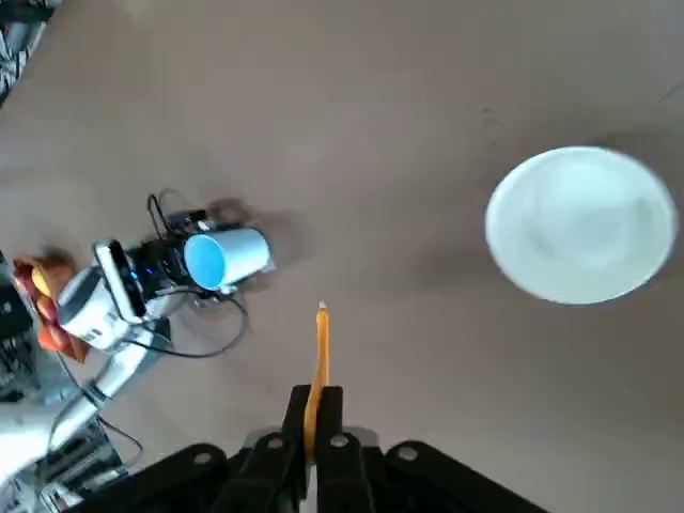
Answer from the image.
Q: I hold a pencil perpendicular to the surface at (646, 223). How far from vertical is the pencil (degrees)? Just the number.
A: 53
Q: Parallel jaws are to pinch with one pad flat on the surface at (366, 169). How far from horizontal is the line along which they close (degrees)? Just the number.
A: 90
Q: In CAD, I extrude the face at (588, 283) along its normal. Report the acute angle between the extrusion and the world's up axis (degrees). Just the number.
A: 62
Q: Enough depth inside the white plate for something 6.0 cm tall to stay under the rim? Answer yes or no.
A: no
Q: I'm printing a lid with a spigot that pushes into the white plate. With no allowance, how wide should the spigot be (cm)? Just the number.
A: 11.2
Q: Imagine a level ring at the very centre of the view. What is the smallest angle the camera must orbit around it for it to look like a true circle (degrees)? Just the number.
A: 41
